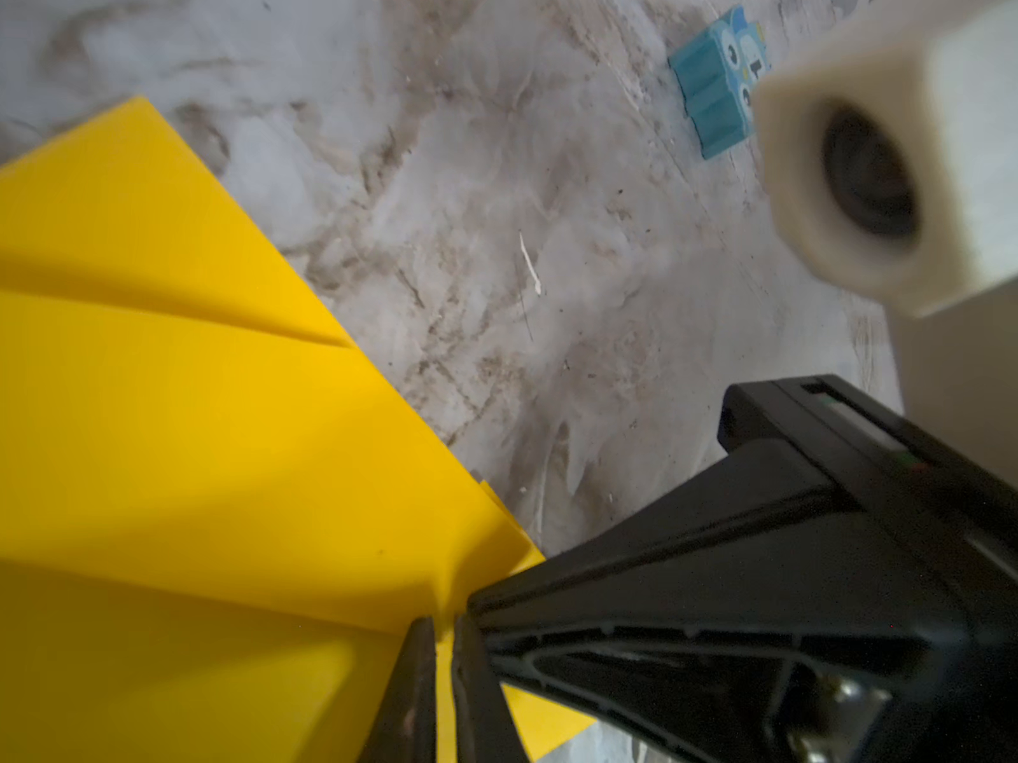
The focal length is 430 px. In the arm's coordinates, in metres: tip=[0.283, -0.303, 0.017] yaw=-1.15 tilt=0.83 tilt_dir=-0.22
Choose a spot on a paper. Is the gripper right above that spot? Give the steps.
Paper: pixel (109, 408)
Where the gripper would land: (432, 644)
Error right in the picture ≈ -0.063 m
Error up in the picture ≈ 0.045 m
Picture right, in the arm's axes = (cos(yaw), sin(yaw)) = (cos(-1.15), sin(-1.15)) = (0.408, -0.913)
Picture up, in the arm's axes = (-sin(yaw), cos(yaw)) = (0.913, 0.408)
Move = error right * picture right + error up * picture up = -0.063 * (0.408, -0.913) + 0.045 * (0.913, 0.408) = (0.015, 0.076) m
Goal = tip + move = (0.283, -0.303) + (0.015, 0.076) = (0.298, -0.227) m
Length of the move = sqrt(0.015^2 + 0.076^2) = 0.077 m
Lined up (within 0.02 m)? 0.077 >= 0.02, so no
